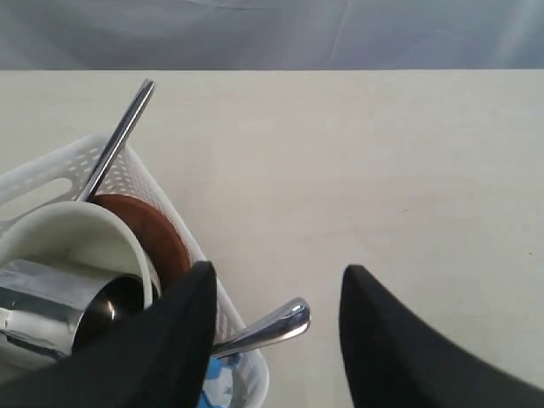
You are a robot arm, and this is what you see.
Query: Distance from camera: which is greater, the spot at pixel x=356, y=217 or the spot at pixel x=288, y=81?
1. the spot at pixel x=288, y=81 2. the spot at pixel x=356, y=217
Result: 1. the spot at pixel x=288, y=81
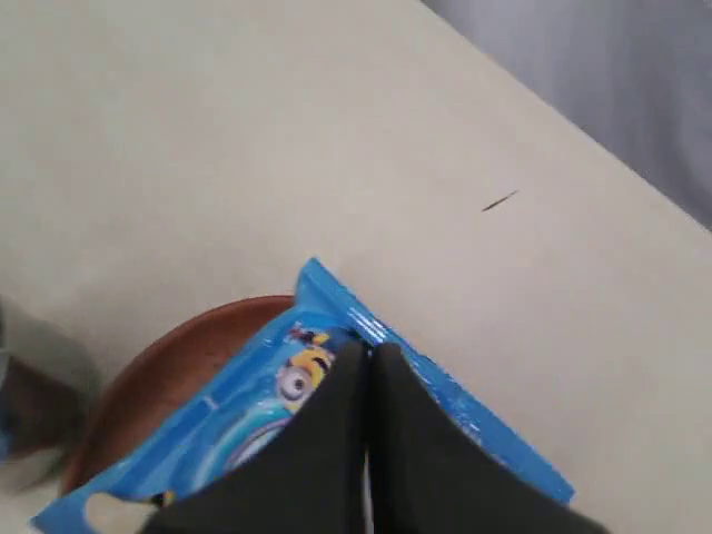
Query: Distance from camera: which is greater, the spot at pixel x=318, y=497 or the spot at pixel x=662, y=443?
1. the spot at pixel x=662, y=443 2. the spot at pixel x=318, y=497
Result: 1. the spot at pixel x=662, y=443
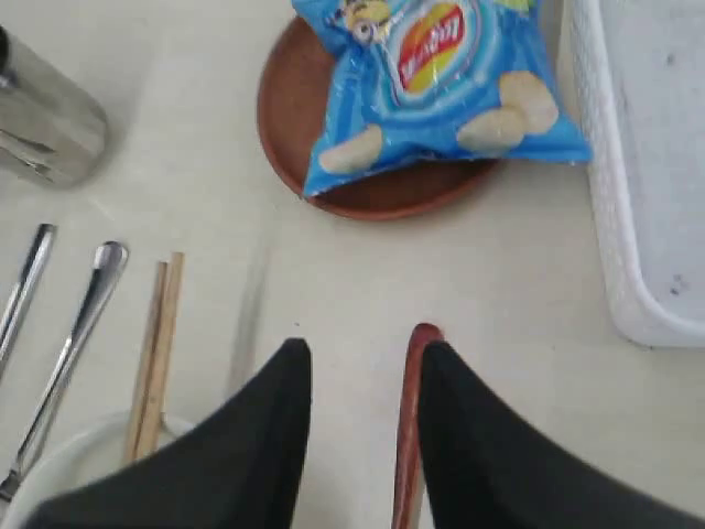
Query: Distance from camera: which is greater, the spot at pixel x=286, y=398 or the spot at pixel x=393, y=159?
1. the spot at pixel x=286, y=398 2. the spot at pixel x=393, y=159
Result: 2. the spot at pixel x=393, y=159
